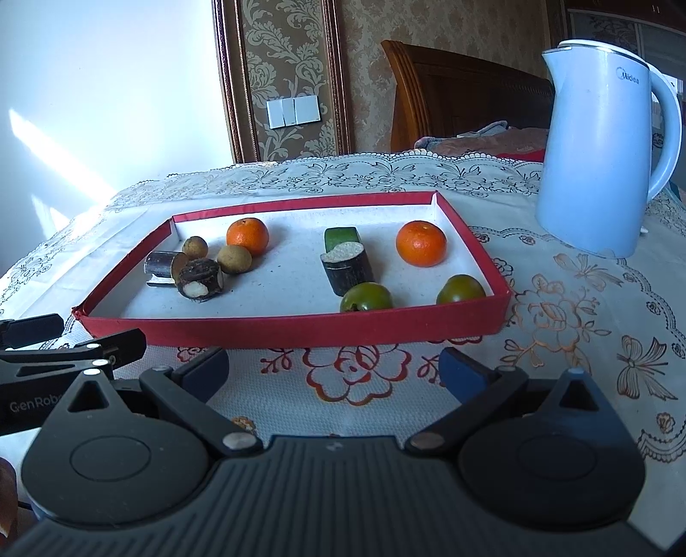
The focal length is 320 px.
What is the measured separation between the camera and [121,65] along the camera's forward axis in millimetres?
622

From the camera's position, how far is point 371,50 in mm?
1003

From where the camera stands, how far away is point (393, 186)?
0.46m

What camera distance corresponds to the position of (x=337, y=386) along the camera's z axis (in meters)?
0.18

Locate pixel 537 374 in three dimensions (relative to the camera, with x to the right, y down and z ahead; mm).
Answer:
(126, 64, 161)

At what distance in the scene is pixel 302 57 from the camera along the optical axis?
84.8 cm

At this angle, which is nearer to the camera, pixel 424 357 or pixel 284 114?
pixel 424 357

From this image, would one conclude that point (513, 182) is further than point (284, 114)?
No

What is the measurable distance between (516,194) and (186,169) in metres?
0.87

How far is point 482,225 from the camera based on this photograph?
32.8 centimetres

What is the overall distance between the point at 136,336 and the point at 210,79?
870 millimetres

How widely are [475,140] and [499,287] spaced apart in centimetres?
113.1

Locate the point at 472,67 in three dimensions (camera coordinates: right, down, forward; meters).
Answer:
(0.680, -0.997, 1.221)

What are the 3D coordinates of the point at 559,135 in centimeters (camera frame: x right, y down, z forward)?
(25.1, -15.1, 26.5)

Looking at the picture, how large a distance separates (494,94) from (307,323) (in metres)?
1.72

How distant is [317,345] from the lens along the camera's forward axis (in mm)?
201

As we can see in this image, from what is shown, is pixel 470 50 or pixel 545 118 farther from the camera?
pixel 545 118

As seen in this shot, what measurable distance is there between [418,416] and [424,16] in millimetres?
1547

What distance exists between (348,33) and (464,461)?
4.124 feet

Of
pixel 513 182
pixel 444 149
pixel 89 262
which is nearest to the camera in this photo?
pixel 89 262

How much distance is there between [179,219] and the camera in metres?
0.35

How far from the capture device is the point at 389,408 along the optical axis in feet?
0.53

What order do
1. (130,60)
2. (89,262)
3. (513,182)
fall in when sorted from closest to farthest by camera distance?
(89,262)
(513,182)
(130,60)
